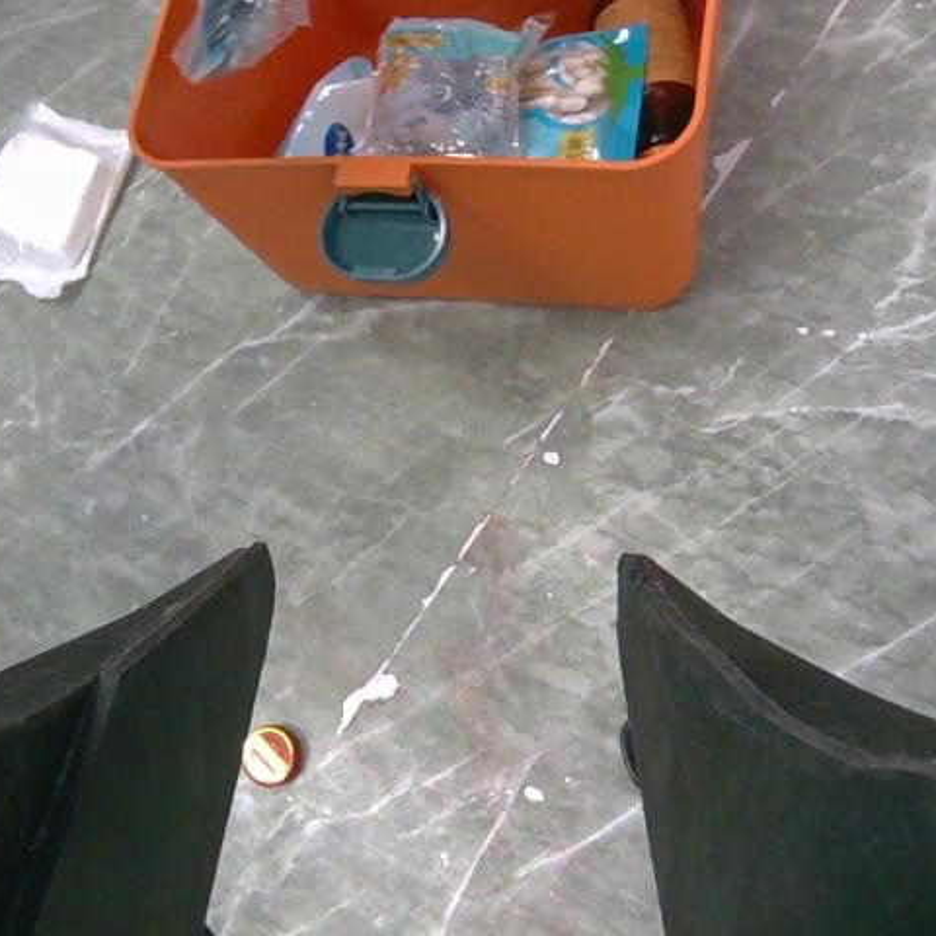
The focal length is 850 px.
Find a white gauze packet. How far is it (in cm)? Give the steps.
Pixel: (39, 205)
Edge pixels: (10, 280), (73, 120)
Size in pixels = √((73 - 10)² + (280 - 120)²) = 172 px
True size ≈ 10.3 cm
Distance from the camera = focal length × true size / size in pixels = 850 × 10.3 / 172 = 50.9 cm
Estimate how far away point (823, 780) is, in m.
0.060
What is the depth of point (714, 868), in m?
0.087
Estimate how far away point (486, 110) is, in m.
0.339
